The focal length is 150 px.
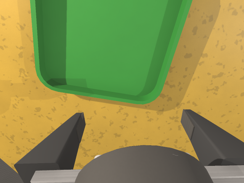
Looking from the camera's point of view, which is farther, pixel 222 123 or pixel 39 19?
pixel 222 123

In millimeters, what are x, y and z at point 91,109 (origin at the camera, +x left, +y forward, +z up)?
(41, 210, -24)

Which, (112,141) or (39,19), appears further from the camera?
(112,141)

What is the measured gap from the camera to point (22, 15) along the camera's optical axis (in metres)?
0.16

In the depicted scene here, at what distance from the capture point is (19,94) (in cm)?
19.9

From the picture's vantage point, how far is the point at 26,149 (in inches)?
9.64

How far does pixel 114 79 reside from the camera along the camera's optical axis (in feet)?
0.61

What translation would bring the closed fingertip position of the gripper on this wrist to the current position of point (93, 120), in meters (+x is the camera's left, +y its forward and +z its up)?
(0.048, 0.102, -0.022)

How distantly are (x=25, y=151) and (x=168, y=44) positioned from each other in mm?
265

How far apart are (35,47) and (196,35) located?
170 millimetres

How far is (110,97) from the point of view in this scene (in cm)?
18.3

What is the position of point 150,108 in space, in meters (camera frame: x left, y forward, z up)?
(-0.039, 0.209, -0.024)

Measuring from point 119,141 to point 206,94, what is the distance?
0.459ft

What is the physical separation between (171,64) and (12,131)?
0.24 meters

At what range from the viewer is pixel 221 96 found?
200 mm

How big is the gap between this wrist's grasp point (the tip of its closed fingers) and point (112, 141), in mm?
136

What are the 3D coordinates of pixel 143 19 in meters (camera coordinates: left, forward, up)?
(-0.022, 0.156, 0.073)

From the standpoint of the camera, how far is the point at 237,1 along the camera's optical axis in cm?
15.1

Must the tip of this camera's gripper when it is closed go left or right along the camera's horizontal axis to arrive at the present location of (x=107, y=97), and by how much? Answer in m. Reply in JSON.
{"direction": "left", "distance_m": 0.026}

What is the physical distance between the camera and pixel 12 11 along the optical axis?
0.510 feet

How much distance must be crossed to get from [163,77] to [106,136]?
0.12 meters

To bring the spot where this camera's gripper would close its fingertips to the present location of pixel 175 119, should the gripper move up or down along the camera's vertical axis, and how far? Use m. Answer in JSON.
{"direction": "down", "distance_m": 0.020}

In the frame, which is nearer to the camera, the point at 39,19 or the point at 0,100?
the point at 39,19

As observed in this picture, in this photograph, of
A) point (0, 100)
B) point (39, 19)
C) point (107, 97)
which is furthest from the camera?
point (0, 100)

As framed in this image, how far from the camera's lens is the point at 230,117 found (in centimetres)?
21.5

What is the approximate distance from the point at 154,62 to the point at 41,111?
164 mm

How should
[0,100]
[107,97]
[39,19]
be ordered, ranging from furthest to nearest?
[0,100] → [107,97] → [39,19]
